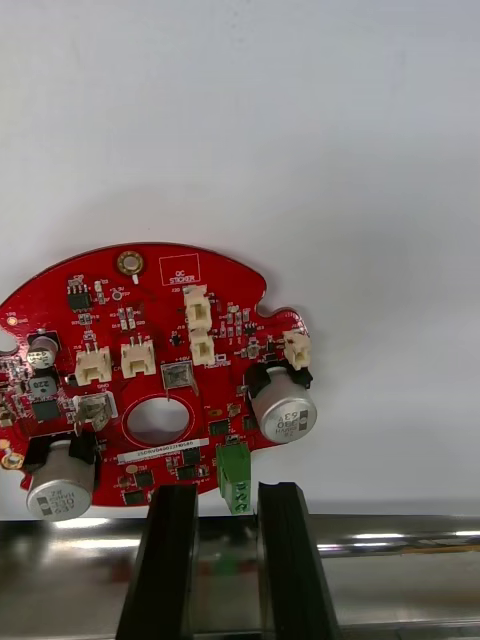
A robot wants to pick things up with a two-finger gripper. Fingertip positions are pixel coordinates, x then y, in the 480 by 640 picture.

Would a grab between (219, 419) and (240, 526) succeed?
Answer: No

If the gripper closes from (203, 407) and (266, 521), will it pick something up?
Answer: No

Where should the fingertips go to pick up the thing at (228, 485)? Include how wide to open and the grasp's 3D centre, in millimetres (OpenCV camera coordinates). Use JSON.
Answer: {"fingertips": [[180, 470], [278, 471]], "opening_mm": 32, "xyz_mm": [0, 52, 126]}

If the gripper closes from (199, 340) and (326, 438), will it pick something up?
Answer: Yes

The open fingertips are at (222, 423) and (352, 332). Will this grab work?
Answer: Yes

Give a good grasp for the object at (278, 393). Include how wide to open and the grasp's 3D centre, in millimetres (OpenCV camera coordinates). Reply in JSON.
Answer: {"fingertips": [[241, 339], [325, 415]], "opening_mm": 39, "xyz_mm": [16, 20, 110]}

